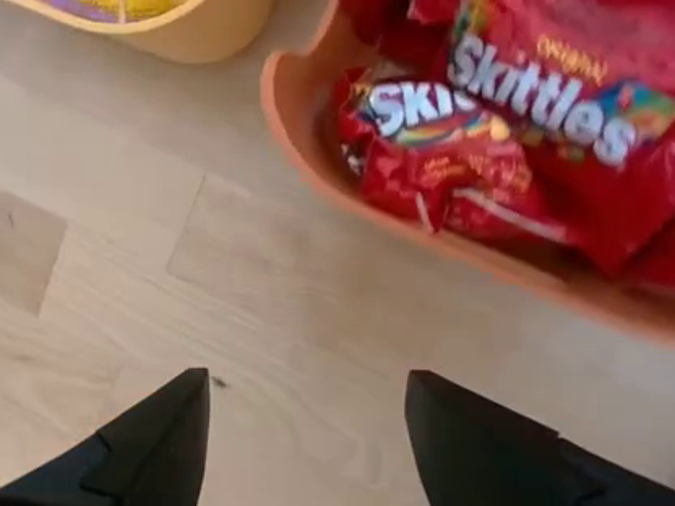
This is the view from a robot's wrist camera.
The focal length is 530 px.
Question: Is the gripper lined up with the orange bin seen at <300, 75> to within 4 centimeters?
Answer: no

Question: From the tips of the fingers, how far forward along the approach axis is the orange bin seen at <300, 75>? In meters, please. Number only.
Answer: 0.061

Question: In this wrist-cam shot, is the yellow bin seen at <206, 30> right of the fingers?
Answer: no

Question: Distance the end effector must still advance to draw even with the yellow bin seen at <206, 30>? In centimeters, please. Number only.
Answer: 7.1

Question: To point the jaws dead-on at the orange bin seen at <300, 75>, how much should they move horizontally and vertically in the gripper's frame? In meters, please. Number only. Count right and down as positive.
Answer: (-0.001, -0.061)

